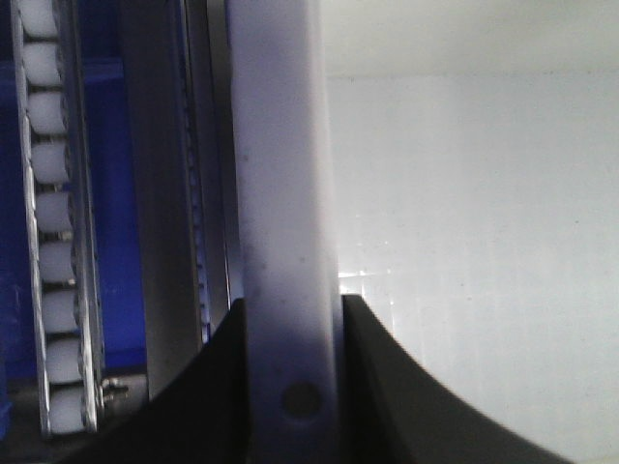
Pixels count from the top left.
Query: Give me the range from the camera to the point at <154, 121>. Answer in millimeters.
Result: about 318 millimetres
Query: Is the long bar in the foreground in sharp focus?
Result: No, it's blurry
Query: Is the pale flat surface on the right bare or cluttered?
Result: Mostly bare
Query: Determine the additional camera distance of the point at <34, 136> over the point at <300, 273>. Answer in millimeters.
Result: about 245 millimetres
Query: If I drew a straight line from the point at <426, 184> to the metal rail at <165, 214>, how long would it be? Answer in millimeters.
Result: about 167 millimetres
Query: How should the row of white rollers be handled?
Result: Hold it by its metal side rails rather than by the rollers, which may turn.
